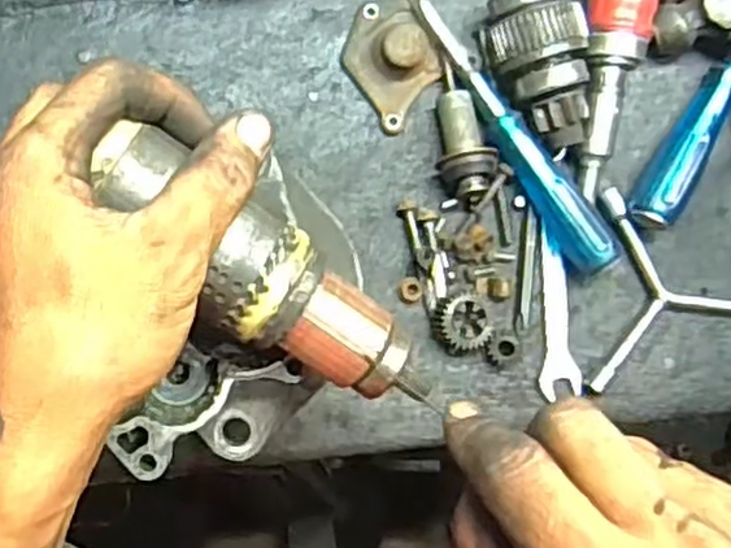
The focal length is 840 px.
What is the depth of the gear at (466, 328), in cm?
48.7
